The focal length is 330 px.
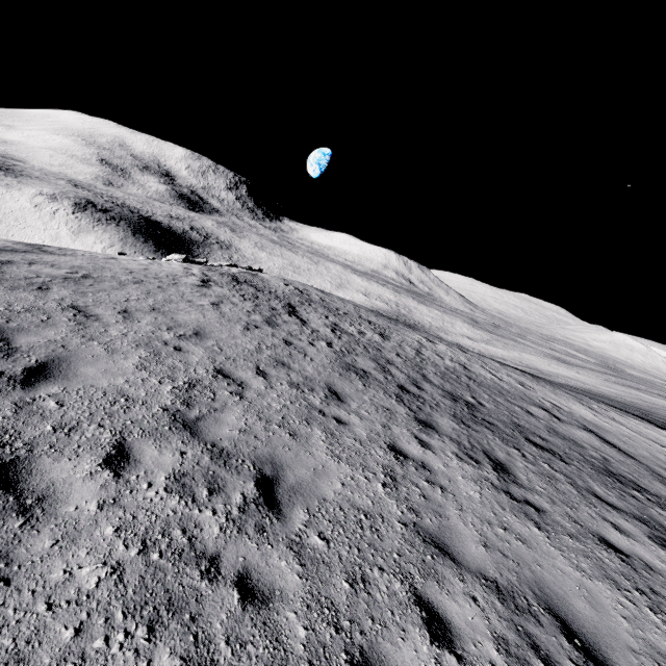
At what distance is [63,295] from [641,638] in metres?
12.7

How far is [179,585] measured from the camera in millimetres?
3033

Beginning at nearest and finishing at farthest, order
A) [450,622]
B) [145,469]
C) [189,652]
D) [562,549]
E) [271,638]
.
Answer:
[189,652] < [271,638] < [450,622] < [145,469] < [562,549]

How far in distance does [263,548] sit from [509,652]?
9.15 feet

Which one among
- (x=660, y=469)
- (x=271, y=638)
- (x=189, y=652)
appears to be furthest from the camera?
(x=660, y=469)

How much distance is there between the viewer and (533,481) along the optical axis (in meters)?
7.54

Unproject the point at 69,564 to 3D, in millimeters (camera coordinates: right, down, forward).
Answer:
(-2296, 2015, 2898)

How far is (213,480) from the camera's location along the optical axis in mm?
4371

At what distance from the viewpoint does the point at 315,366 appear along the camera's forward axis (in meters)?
9.91

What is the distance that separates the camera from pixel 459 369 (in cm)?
1667

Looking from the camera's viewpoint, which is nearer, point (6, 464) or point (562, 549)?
point (6, 464)

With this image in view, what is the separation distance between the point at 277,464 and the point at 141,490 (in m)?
1.86

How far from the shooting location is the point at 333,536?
4.16m

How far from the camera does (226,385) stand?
6.94 meters

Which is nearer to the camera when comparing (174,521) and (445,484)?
(174,521)

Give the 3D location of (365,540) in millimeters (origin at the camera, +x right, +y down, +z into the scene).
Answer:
(420, 2659, 4266)

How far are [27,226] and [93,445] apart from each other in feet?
277

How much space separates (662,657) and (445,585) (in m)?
2.84

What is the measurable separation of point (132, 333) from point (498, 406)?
1235cm

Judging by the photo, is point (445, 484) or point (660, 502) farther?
point (660, 502)

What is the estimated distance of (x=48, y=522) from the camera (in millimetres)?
3166

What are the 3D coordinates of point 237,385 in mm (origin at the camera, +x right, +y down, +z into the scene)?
(-2034, 1123, 7113)

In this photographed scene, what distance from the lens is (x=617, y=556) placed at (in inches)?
230
